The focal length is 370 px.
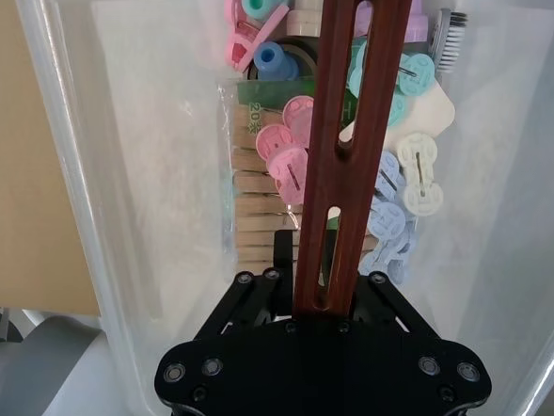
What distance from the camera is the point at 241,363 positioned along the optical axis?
112mm

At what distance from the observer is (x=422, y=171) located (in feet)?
0.807

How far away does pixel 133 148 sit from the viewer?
0.312 meters

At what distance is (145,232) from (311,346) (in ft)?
0.897

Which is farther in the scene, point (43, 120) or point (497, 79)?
point (43, 120)

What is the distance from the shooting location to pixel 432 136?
24.8cm

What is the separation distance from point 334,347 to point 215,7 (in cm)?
21.9

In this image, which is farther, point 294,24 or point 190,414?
point 294,24

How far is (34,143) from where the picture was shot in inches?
13.99

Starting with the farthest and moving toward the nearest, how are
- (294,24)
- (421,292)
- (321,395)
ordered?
(421,292)
(294,24)
(321,395)

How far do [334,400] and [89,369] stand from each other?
0.511 meters

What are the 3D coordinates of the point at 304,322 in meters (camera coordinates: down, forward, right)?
(0.039, 0.126, 0.009)

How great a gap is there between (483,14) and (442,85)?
0.048 meters

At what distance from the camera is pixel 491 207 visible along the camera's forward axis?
0.286 m

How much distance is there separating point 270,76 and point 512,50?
15.9cm

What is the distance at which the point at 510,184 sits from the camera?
275 millimetres

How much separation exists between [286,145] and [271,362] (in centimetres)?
14.6

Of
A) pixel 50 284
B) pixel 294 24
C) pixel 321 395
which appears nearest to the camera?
pixel 321 395

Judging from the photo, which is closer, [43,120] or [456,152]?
[456,152]

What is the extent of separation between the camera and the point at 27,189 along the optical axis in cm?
38.3

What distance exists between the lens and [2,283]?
0.458m

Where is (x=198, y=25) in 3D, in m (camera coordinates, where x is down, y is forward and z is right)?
(-0.123, 0.247, -0.053)

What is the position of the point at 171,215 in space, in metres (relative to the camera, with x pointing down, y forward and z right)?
(0.006, 0.337, -0.096)
